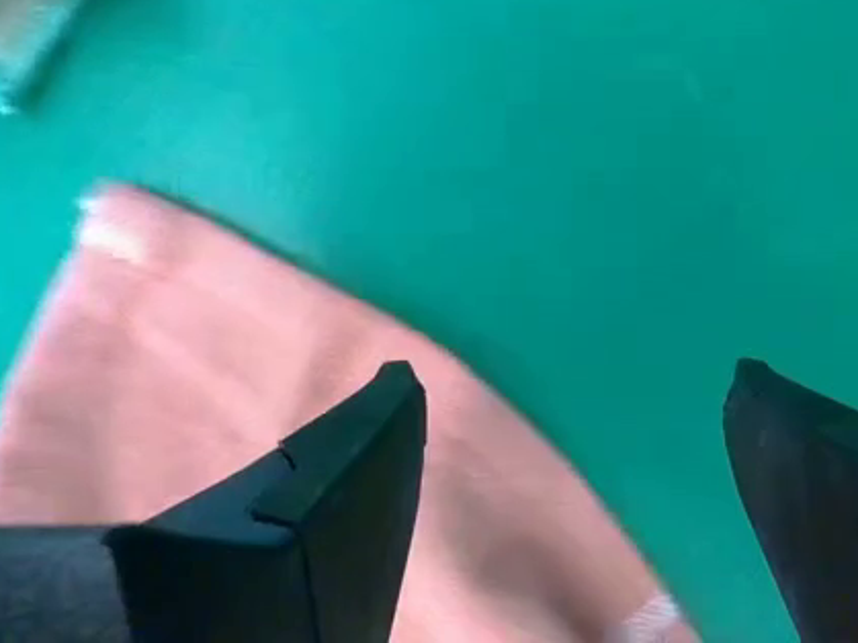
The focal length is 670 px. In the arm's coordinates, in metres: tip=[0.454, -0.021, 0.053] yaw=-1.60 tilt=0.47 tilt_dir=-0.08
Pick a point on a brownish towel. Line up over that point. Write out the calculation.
Brownish towel: at (199, 347)
Where the gripper would land: (553, 387)
Offset right in the image ≈ -0.074 m
Offset up in the image ≈ 0.009 m
Image right, in the arm's axes = (cos(yaw), sin(yaw)) = (cos(-1.60), sin(-1.60)) = (-0.029, -1.000)
Image up, in the arm's axes = (-sin(yaw), cos(yaw)) = (1.000, -0.029)
Move = offset right * image right + offset up * image up = -0.074 * (-0.029, -1.000) + 0.009 * (1.000, -0.029) = (0.011, 0.074) m
Target = tip + move = (0.454, -0.021) + (0.011, 0.074) = (0.465, 0.053) m
Length of the move = sqrt(0.011^2 + 0.074^2) = 0.075 m
Lined up to begin with (within 0.02 m)? 0.075 >= 0.02, so no
